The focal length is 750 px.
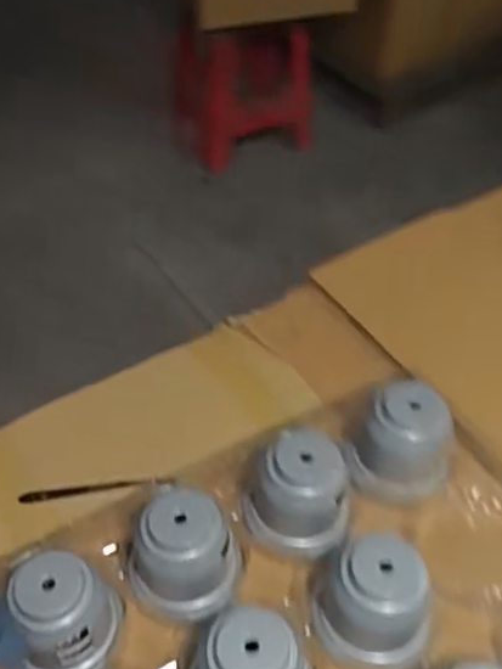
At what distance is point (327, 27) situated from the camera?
2434 millimetres

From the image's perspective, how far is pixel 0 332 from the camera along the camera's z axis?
1.882 meters

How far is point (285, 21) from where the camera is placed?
1.879m

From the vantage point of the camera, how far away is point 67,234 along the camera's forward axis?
7.644ft

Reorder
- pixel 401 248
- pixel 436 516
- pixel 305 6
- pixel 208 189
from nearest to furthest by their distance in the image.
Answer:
pixel 436 516
pixel 401 248
pixel 305 6
pixel 208 189

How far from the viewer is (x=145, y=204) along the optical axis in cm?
217.7

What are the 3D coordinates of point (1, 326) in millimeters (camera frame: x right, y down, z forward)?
(-644, -21, 1901)

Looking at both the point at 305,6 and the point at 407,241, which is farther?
the point at 305,6

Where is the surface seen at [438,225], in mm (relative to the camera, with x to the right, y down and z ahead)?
(216, -125, 889)

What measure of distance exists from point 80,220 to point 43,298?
37.4cm

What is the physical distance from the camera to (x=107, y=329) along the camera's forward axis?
199.7 cm

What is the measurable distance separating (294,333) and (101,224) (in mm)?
1561

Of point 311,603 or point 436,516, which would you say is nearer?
point 311,603

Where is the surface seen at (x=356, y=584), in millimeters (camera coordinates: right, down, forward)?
(74, 174, 520)

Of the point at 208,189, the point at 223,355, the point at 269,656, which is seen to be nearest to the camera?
the point at 269,656

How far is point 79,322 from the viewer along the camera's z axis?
200.4 cm

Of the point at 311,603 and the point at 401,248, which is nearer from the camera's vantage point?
the point at 311,603

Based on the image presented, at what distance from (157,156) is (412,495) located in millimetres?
1753

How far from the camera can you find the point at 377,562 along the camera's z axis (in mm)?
524

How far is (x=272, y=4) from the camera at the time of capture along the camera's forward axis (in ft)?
6.032

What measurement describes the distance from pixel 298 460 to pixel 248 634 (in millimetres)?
141

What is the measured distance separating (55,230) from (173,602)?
1.956m

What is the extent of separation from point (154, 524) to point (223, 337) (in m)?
0.283
